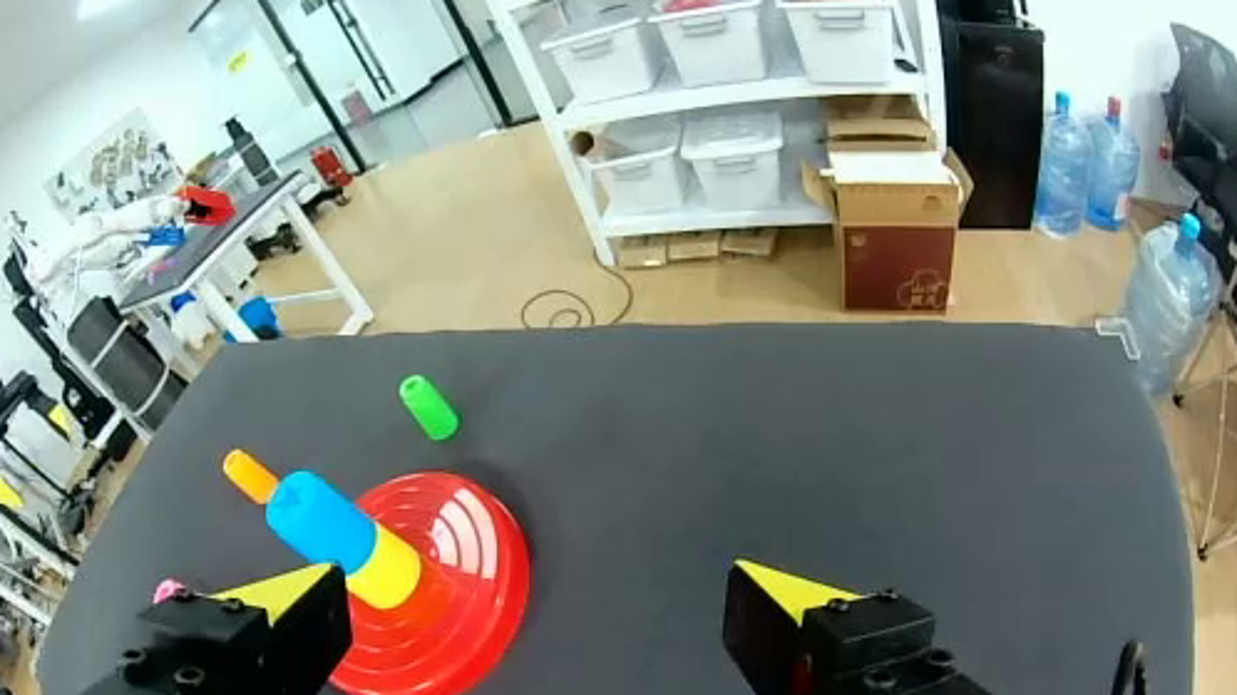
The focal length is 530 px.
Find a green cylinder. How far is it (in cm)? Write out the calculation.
Location: (430, 410)
Endpoints: (406, 378), (450, 435)
Apparent size = sqrt((450 - 406)^2 + (435 - 378)^2) = 72 px
Real size: about 5.8 cm
Distance from the camera = focal length * real size / apparent size = 530 * 5.8 / 72 = 42.7 cm
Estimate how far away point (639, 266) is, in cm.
175.7
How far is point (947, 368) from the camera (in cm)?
28.5
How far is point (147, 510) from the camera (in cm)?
54.8
